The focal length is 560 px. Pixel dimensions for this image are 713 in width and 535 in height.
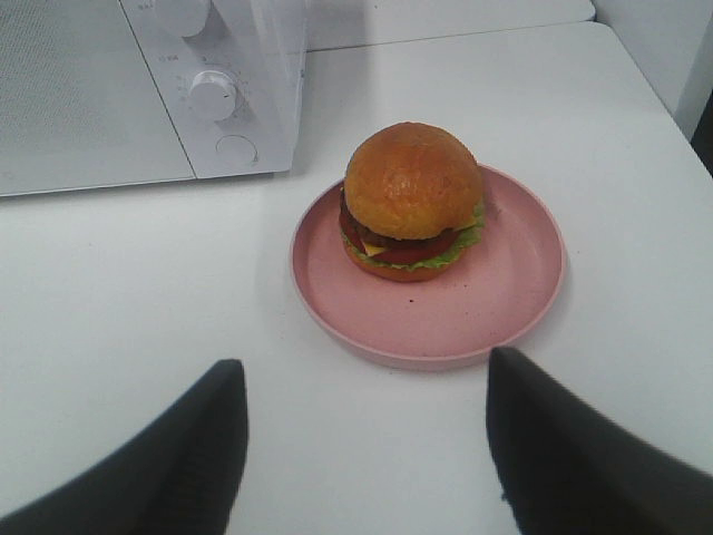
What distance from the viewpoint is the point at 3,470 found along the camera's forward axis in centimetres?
37.5

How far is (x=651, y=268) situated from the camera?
0.428 m

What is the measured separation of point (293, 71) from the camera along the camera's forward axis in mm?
561

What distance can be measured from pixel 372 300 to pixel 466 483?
0.469 feet

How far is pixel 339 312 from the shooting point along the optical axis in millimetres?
417

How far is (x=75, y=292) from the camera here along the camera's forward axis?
18.60 inches

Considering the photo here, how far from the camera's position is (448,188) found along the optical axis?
0.380m

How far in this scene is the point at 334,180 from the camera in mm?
533

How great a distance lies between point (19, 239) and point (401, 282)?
36.1 cm

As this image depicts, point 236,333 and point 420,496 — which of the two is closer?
point 420,496

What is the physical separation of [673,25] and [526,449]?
1.883ft

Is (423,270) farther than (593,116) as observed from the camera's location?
No

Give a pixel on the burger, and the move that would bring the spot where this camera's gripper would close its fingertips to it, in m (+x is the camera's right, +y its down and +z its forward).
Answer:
[410,200], offset (0.031, -0.071, 0.260)

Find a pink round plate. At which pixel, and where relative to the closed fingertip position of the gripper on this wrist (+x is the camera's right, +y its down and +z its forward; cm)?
[467,313], offset (7.6, 1.0, 29.1)

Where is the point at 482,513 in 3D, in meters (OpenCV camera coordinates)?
(0.073, 0.155, 0.327)

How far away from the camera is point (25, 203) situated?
555 mm

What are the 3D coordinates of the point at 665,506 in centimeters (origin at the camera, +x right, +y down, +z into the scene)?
(3.5, 2.9, 6.3)

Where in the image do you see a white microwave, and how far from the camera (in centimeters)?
(134, 88), 45.3 centimeters

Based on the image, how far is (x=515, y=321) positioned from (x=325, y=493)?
6.73 inches

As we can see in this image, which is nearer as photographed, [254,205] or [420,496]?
[420,496]
